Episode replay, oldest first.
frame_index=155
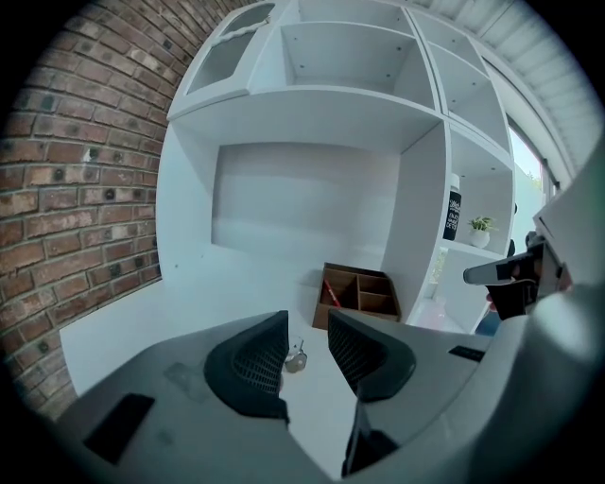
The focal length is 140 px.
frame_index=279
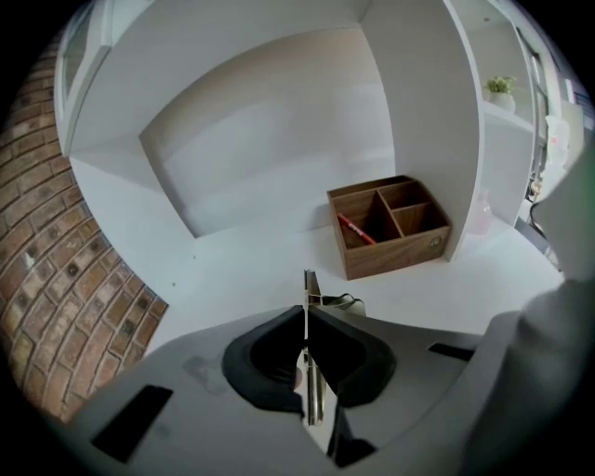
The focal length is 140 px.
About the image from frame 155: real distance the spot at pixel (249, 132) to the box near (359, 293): 56 centimetres.
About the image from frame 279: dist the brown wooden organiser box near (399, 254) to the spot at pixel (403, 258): 2 centimetres.
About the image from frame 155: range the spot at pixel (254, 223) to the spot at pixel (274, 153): 30 centimetres.
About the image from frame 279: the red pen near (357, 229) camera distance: 24 centimetres.
